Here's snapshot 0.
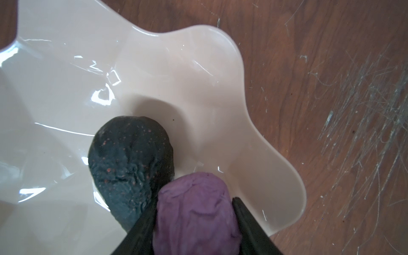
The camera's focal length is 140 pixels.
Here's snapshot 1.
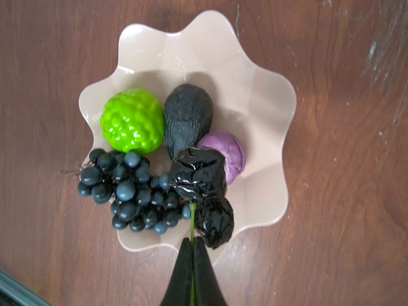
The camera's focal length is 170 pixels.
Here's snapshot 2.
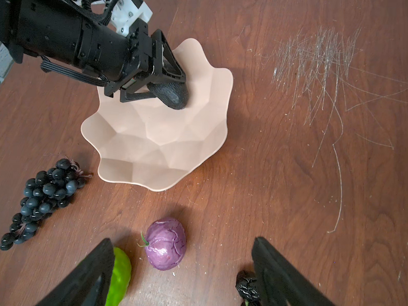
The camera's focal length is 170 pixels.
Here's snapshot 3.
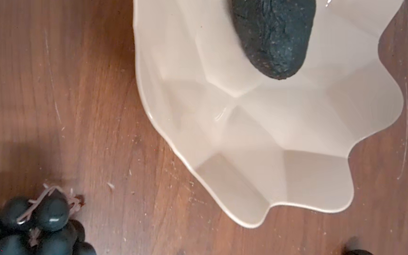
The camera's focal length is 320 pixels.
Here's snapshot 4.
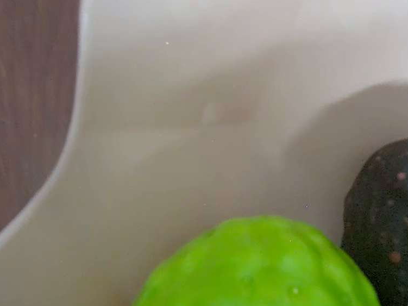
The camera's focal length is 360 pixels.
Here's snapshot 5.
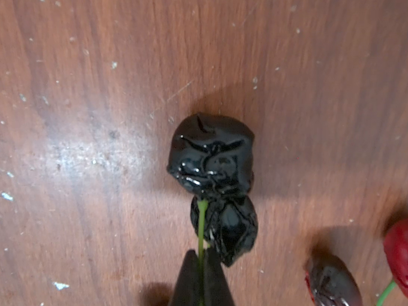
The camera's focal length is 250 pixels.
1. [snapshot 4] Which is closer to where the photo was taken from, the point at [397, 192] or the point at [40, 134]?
the point at [397, 192]
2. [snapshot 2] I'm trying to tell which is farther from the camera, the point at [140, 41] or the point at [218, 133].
the point at [218, 133]
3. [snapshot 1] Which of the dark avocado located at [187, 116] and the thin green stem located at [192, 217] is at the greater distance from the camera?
the dark avocado
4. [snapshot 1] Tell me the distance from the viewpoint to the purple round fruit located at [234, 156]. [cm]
17.0 centimetres
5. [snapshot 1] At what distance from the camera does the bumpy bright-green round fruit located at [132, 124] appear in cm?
17.3 centimetres
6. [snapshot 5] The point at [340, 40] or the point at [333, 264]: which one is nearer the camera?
the point at [340, 40]
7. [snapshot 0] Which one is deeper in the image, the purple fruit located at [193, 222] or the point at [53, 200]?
the point at [53, 200]
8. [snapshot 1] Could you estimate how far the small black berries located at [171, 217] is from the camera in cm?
19.4 centimetres
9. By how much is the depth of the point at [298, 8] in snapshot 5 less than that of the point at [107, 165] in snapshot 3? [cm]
13.8 centimetres
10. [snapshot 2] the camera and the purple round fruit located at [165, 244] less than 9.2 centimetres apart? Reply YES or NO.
NO
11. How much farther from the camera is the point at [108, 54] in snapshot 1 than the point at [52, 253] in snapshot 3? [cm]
11.4 centimetres
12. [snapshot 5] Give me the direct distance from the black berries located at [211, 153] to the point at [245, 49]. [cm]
3.9 centimetres
